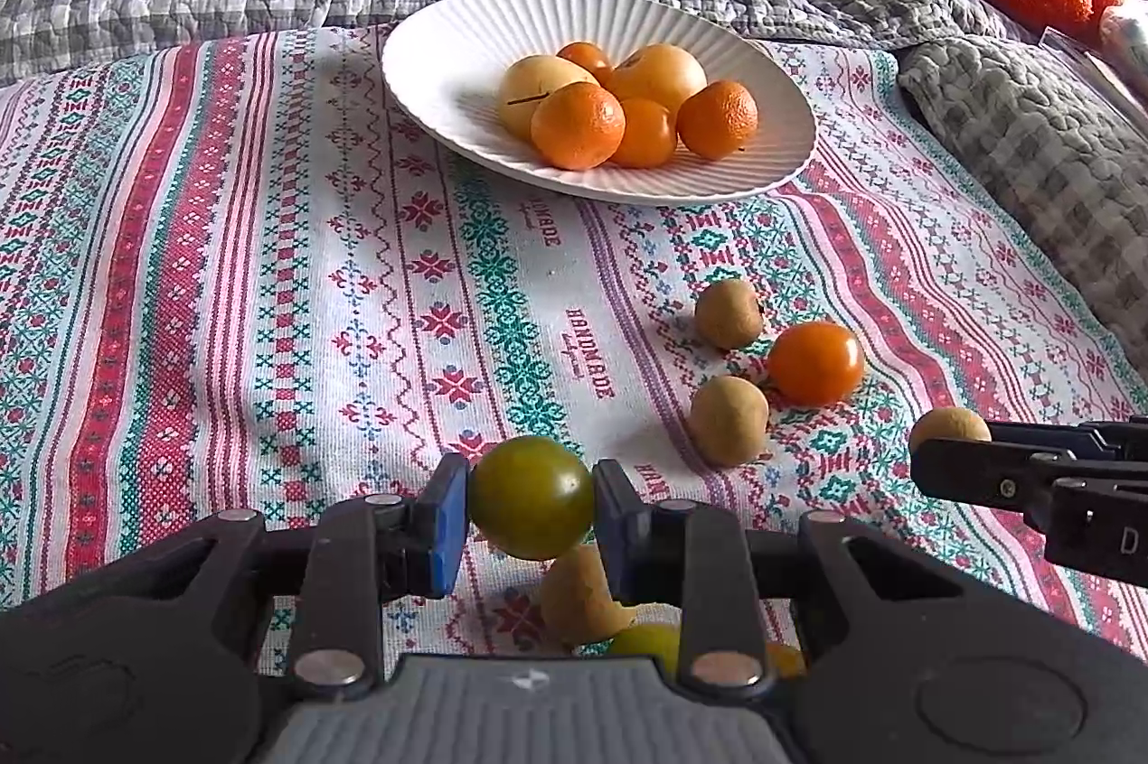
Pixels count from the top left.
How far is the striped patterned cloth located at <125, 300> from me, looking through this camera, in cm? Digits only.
21.9

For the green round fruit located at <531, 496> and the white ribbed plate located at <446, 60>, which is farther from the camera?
white ribbed plate

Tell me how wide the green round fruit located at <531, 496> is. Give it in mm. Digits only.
28

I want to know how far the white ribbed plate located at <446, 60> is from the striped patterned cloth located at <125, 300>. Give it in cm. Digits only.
19.1

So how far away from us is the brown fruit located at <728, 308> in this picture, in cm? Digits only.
23.4

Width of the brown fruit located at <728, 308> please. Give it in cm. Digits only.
2.4

